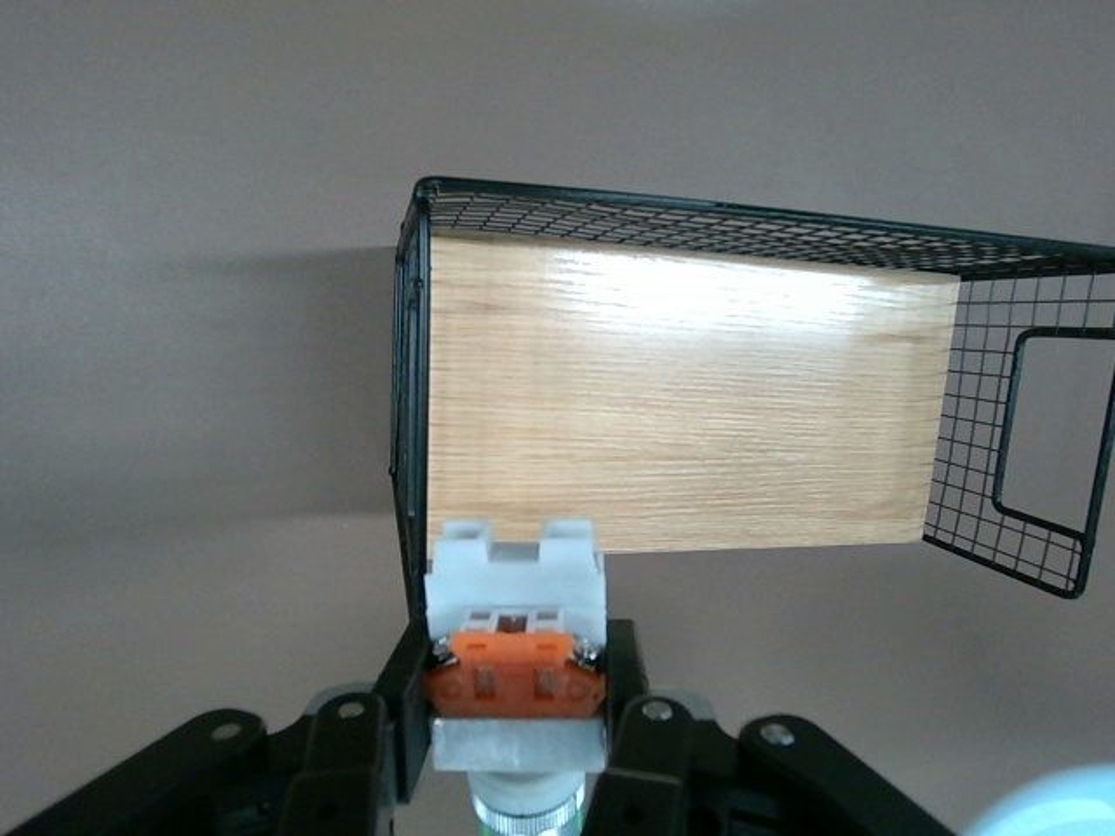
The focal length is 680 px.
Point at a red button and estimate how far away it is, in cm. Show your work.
Location: (516, 641)
Endpoints: (427, 672), (602, 676)
Size in pixels = sqrt((602 - 427)^2 + (676 - 672)^2) = 175 px
Physical size: about 3.6 cm
Depth = focal length * physical size / size in pixels = 680 * 3.6 / 175 = 14.0 cm
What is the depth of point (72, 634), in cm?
43.4
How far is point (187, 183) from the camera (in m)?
0.407
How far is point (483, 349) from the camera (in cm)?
31.1
